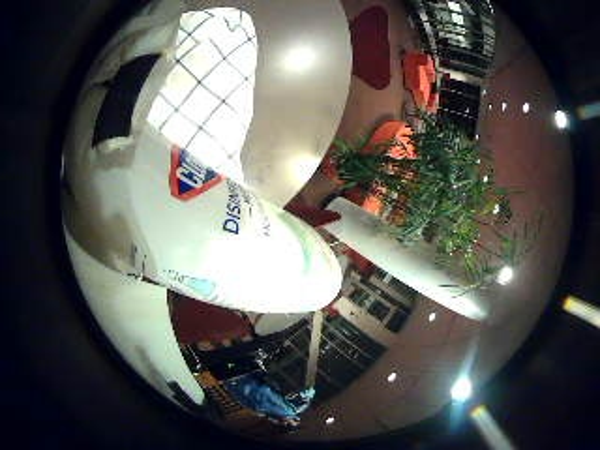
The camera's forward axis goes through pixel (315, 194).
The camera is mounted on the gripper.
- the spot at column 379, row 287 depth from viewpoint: 3.87 m
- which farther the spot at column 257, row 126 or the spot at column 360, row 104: The spot at column 360, row 104
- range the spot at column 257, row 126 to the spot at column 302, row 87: 0.16 m
